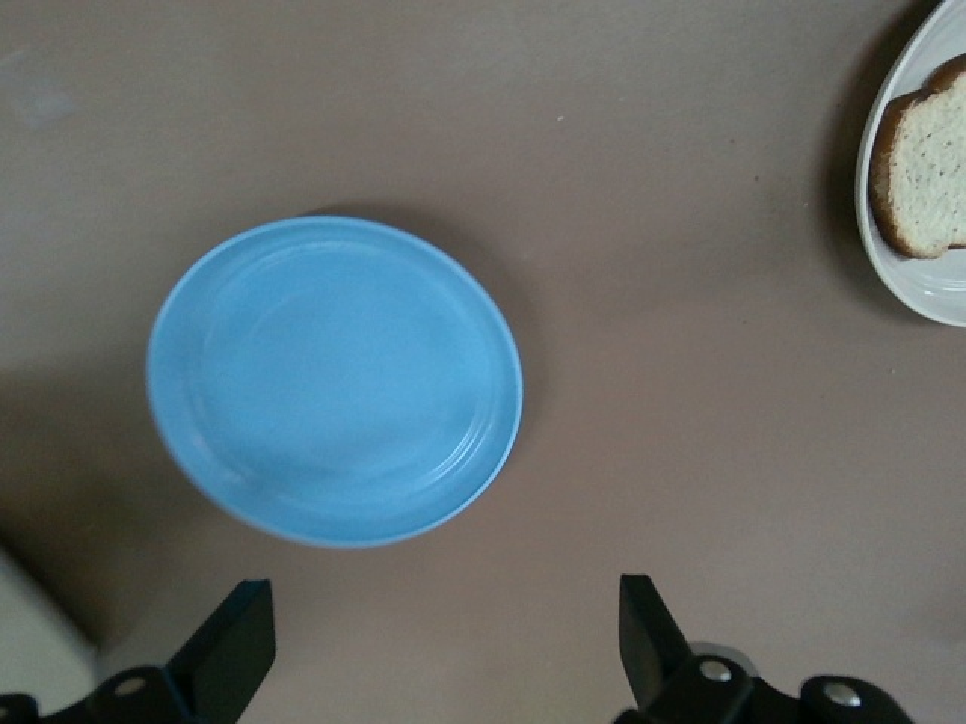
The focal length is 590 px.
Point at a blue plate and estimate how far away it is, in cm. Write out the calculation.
Location: (334, 377)
Opposite edges: (147, 381), (522, 381)
Apparent size = 522 - 147 = 375 px
Physical size: about 19.9 cm
Distance from the camera = focal length * physical size / apparent size = 590 * 19.9 / 375 = 31.3 cm
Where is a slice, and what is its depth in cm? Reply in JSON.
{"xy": [924, 175], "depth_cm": 29.9}
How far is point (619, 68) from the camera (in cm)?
28.6
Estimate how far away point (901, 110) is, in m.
0.29
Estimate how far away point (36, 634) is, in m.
0.35
